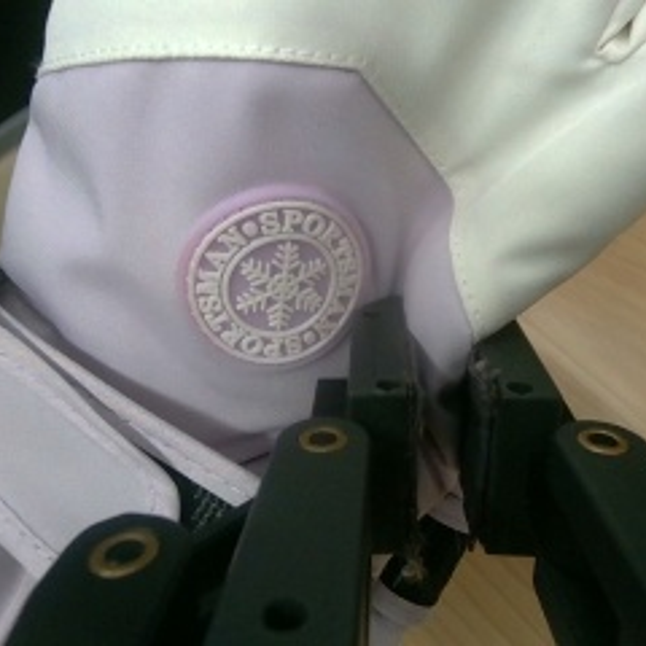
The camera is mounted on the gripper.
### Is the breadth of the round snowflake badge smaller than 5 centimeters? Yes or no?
Yes

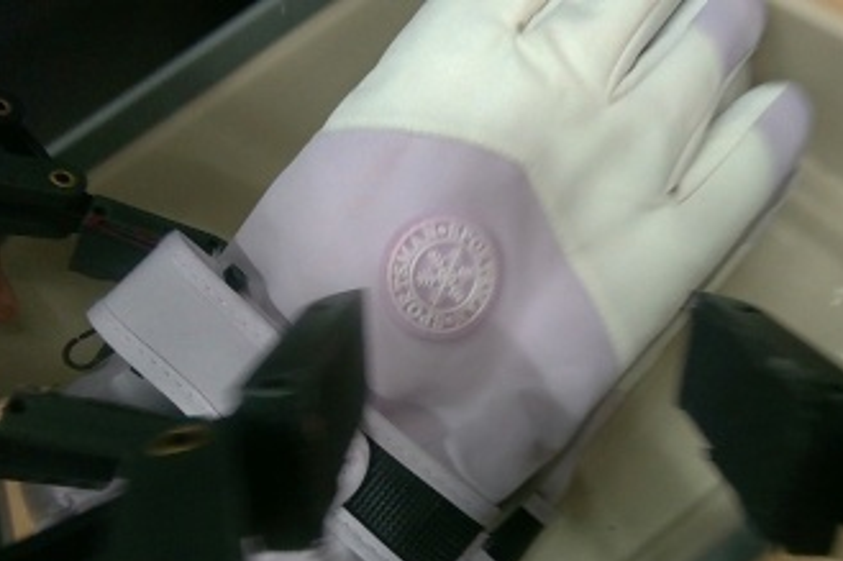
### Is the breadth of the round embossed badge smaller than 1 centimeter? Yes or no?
No

